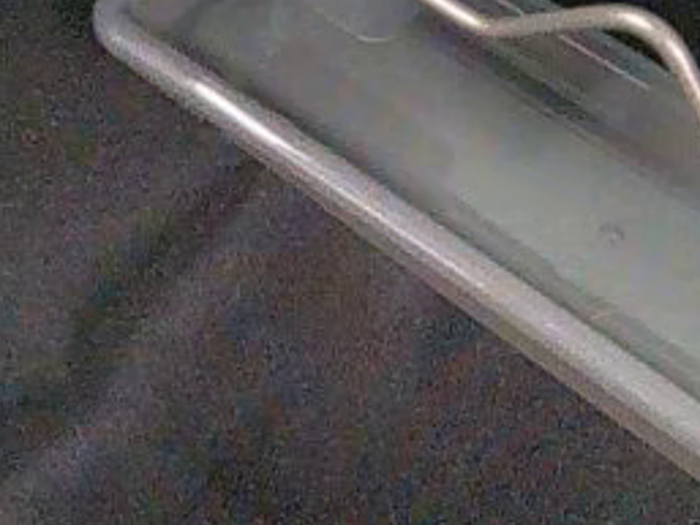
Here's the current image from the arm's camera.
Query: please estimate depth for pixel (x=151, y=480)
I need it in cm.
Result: Somewhere near 21cm.
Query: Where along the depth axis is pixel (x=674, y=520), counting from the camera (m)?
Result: Looks like 0.20m.
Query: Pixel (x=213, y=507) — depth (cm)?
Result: It's about 20cm away.
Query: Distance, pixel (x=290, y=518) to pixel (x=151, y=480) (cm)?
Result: I'd say 3cm.
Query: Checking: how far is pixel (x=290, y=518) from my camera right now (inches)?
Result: Approximately 8in.
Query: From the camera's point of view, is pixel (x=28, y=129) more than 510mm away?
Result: No
